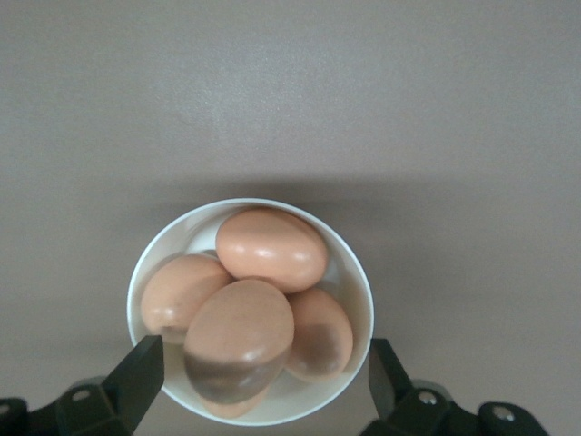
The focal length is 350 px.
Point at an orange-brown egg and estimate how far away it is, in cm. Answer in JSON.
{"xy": [267, 244], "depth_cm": 16.8}
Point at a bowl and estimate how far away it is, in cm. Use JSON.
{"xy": [293, 399], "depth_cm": 18.5}
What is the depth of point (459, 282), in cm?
21.0
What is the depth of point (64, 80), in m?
0.19
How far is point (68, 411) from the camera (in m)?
0.10
